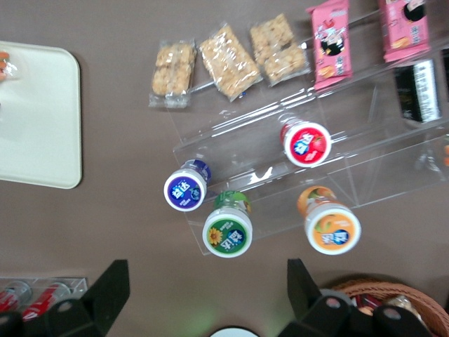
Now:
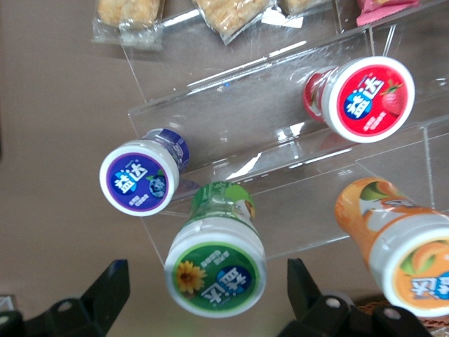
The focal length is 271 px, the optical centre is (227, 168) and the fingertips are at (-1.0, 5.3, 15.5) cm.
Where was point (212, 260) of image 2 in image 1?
[225, 227]
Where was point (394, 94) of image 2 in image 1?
[319, 141]
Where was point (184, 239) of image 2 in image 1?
[211, 217]
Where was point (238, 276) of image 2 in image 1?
[238, 235]
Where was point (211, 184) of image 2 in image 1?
[224, 192]
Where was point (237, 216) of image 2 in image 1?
[238, 208]
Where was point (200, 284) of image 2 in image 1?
[220, 239]
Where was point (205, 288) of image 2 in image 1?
[222, 241]
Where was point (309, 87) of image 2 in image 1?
[282, 133]
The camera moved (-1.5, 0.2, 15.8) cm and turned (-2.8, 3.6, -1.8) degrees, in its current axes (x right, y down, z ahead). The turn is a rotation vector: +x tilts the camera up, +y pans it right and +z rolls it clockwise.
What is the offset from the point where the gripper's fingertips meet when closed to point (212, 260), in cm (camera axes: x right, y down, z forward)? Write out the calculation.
Same point in image 1: (225, 227)
Lens distortion: small
Corrected for the turn = (225, 227) rotated by (2.8, -3.6, 1.8) degrees = (206, 213)
Disparity in y = 213 - 260 = -47 px
Pixels from centre = 213 - 168 = 45 px
Depth = (focal length · move down - pixels from centre · move ahead) / disparity = (271 · 0.2 - 45 · 15.8) / (-47) = (54.2 - 711) / (-47) = -656.8 / (-47) = 14.0 cm
Right of the camera = (x - centre x) · depth / focal length = (212 - 227) · 14.0 / 271 = -0.8 cm
Down from the camera = (y - centre y) · depth / focal length = (260 - 168) · 14.0 / 271 = 4.8 cm
Offset = (right, down, depth) - fingertips = (-0.8, 4.8, 14.0) - (-1.0, 5.3, 15.5) = (0.2, -0.5, -1.5) cm
Is that point where the fingertips would close? yes
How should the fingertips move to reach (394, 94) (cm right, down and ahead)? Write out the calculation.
Same point in image 1: (319, 141)
Lens distortion: small
Corrected for the turn = (319, 141) rotated by (2.8, -3.6, 1.8) degrees = (302, 131)
Disparity in x = 302 - 394 = -92 px
Pixels from centre = 302 - 227 = 75 px
Depth = (focal length · move right - pixels from centre · move ahead) / disparity = (271 · (-1.5) - 75 · 15.8) / (-92) = (-406.5 - 1185) / (-92) = -1591.5 / (-92) = 17.3 cm
Right of the camera ≈ 10.8 cm
Down from the camera ≈ -4.8 cm
Offset = (right, down, depth) - fingertips = (10.8, -4.8, 17.3) - (-1.0, 5.3, 15.5) = (11.8, -10.1, 1.8) cm
Is that point where the fingertips would close? no
